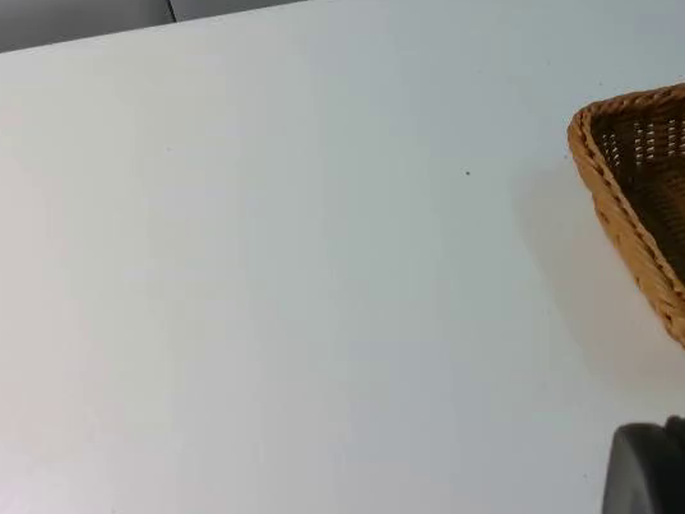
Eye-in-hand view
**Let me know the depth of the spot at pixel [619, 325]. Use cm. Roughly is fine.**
Approximately 46 cm

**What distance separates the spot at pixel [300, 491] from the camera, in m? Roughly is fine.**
Approximately 0.42 m

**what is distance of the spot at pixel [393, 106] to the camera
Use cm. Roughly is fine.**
Approximately 63 cm

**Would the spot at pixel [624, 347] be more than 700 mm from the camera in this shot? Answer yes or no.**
No

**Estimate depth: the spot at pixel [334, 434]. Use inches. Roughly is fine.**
Approximately 17 in

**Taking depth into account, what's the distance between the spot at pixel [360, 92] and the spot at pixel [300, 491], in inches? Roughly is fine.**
Approximately 14 in

